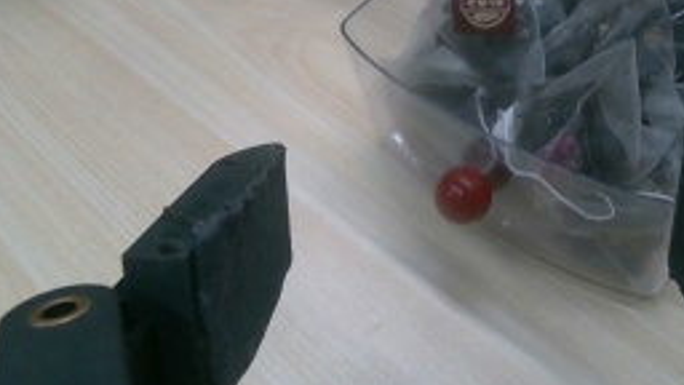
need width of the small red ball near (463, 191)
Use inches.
~0.6in
